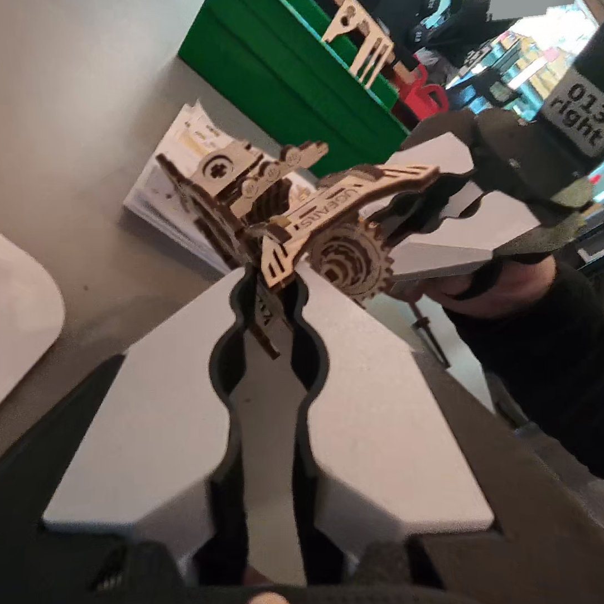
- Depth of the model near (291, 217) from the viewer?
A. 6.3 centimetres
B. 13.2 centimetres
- B. 13.2 centimetres
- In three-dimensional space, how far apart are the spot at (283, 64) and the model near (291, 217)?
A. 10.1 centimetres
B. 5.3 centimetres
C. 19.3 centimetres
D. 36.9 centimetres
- D. 36.9 centimetres
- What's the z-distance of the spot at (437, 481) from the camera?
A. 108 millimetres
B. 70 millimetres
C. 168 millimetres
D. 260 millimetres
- B. 70 millimetres
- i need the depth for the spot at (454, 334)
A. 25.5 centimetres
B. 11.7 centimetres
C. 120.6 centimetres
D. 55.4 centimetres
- D. 55.4 centimetres
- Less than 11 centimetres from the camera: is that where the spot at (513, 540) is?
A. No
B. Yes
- B. Yes
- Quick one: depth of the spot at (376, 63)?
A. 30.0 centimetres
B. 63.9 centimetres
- B. 63.9 centimetres
